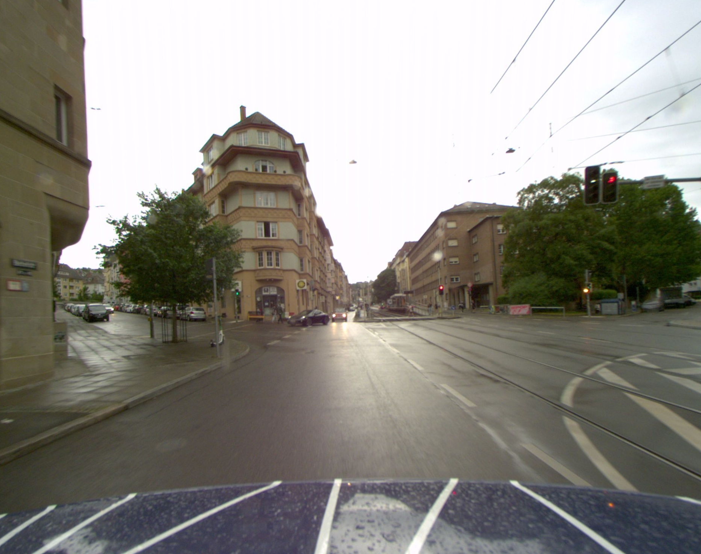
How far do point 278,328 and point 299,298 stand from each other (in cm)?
1427

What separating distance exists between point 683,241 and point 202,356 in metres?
69.5

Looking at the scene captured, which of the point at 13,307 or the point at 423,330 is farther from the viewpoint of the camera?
the point at 423,330

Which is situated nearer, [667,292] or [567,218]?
[567,218]

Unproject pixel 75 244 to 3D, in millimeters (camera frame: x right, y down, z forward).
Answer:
(-7974, -908, 9792)

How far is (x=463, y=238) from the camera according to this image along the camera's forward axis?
64.3 meters

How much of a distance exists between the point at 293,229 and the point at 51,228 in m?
29.0

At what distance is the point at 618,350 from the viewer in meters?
10.2

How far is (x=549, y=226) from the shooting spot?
1467 inches

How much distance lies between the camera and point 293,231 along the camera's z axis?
1438 inches

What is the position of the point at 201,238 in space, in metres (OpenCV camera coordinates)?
(-6.13, -1.54, 14.04)

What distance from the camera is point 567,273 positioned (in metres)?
37.5

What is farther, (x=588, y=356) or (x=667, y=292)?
(x=667, y=292)

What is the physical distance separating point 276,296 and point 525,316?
26.8m

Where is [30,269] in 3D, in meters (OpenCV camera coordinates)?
(-6.53, -0.15, 6.81)

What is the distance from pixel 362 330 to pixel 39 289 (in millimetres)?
16875

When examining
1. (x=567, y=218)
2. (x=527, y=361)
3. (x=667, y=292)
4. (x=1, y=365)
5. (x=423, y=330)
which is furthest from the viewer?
(x=667, y=292)

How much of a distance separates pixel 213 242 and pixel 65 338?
6.99m

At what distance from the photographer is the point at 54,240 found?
8065mm

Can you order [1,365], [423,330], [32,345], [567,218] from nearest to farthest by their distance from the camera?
[1,365], [32,345], [423,330], [567,218]

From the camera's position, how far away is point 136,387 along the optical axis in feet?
21.5

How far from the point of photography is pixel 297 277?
121 ft

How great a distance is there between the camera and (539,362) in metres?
8.68
